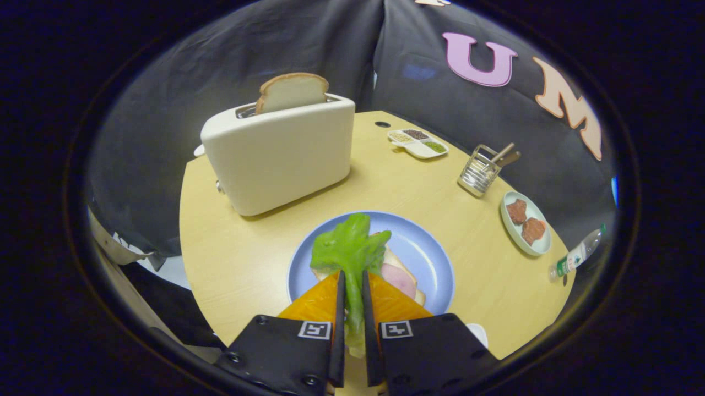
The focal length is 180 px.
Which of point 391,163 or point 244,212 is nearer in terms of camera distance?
point 244,212

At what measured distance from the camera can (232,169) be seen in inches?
6.76

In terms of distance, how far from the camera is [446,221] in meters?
0.296

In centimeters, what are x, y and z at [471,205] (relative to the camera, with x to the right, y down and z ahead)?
(24.6, 0.1, 33.4)

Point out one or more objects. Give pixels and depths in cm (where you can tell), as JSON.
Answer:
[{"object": "crinkly green lettuce leaf", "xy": [348, 248]}, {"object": "ham-topped bread", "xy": [405, 278], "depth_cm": 19.2}]

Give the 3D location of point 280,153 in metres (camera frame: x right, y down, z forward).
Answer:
(-0.094, -0.073, 0.200)

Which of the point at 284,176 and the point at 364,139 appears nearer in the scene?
the point at 284,176

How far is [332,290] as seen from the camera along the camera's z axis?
109 mm

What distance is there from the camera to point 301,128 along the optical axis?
0.631 feet

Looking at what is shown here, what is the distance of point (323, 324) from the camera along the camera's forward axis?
0.065 meters

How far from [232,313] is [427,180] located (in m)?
0.449

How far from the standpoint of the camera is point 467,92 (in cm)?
43.7

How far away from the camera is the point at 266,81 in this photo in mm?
452

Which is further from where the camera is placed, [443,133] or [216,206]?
[443,133]

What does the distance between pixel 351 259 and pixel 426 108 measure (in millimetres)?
745

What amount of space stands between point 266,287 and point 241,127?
219 mm

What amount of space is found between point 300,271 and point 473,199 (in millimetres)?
378

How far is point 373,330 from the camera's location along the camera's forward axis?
2.59 inches
